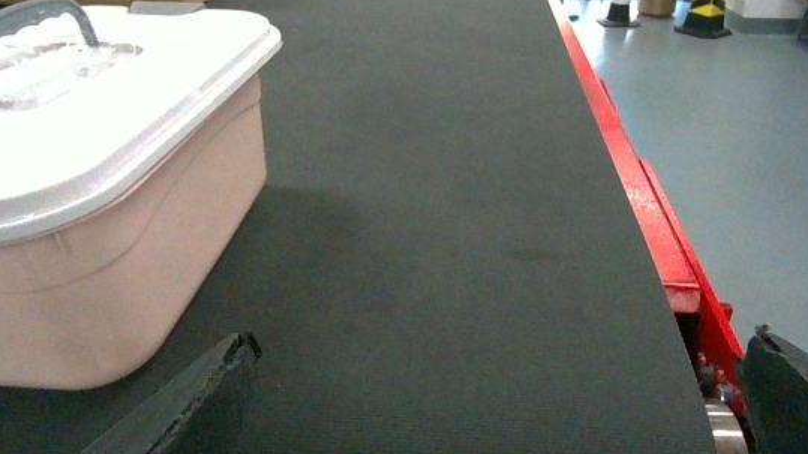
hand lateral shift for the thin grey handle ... left 277 mm
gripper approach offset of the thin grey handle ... 291 mm
